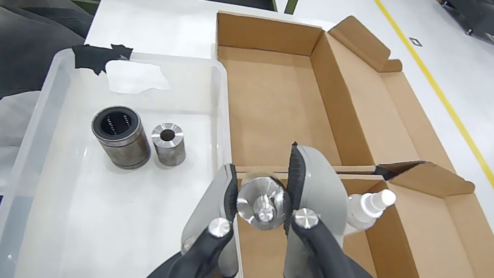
Input: is the cylinder at pixel x=133, y=146 thinner than 8 centimeters across
Write 1 for yes and 0 for no.
Output: 1
Input: The bottle at pixel x=366, y=208 — depth?
Output: 24.1 centimeters
Input: longest dimension the cylinder at pixel x=133, y=146
Output: 8.2 centimeters
Input: Tell me how far into the scene the cardboard box at pixel x=331, y=92 sits, measured from the camera.
Output: 44.8 centimeters
